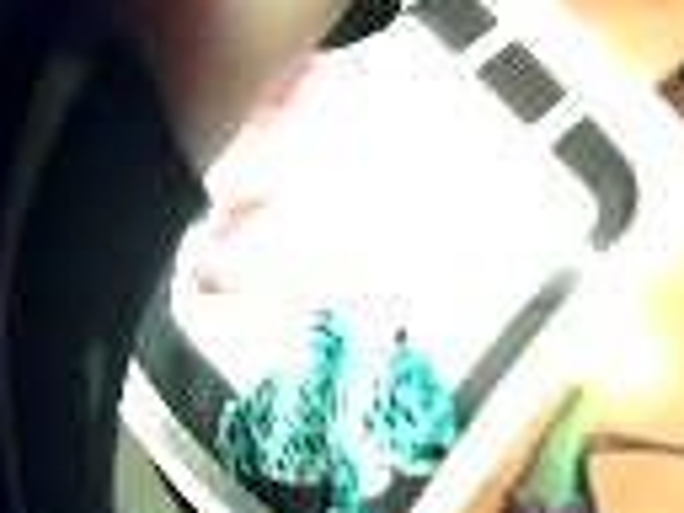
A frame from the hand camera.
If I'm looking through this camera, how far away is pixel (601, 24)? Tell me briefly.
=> Roughly 31.8 centimeters from the viewpoint.
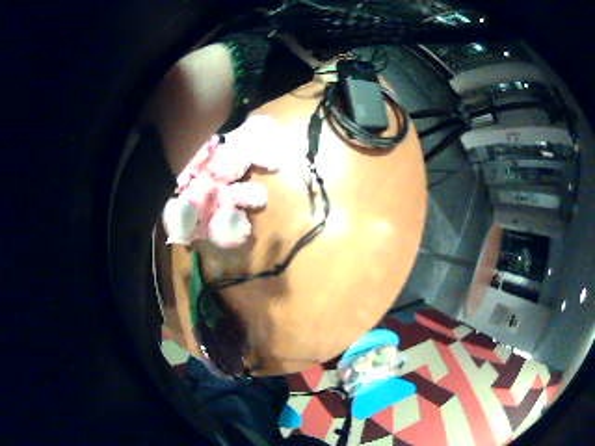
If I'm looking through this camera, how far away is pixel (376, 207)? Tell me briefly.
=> Roughly 23.8 centimeters from the viewpoint.
